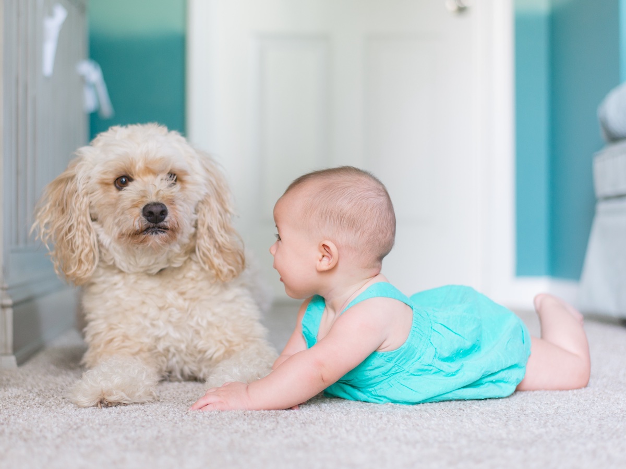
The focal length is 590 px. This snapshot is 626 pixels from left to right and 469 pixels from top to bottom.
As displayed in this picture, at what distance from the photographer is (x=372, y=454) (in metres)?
0.82

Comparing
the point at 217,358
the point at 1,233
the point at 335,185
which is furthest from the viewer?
the point at 1,233

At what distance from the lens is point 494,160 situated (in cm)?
337

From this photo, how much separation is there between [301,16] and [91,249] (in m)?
2.37

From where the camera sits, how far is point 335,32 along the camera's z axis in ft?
11.1

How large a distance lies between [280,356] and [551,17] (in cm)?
296

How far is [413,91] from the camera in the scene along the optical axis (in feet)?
11.2

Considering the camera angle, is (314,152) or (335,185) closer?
(335,185)

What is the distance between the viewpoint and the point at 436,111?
11.2 feet

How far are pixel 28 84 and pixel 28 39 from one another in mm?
153

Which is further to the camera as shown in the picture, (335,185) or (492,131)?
(492,131)

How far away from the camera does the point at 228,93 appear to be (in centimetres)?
337

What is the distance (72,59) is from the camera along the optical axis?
107 inches

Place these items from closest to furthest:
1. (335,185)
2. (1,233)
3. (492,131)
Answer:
(335,185), (1,233), (492,131)

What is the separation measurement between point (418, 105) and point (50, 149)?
201 cm

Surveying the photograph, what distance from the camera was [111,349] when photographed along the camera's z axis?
138cm

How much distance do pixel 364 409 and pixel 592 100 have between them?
2503 millimetres

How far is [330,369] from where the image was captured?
1057 mm

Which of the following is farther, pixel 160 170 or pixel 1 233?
pixel 1 233

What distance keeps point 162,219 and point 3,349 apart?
0.70 metres

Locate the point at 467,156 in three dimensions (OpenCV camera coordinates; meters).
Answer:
(0.90, -0.46, 3.42)

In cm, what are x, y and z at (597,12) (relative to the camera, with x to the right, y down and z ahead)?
(142, -111, 294)

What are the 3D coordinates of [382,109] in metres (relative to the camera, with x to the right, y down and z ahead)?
(0.40, -0.72, 3.39)
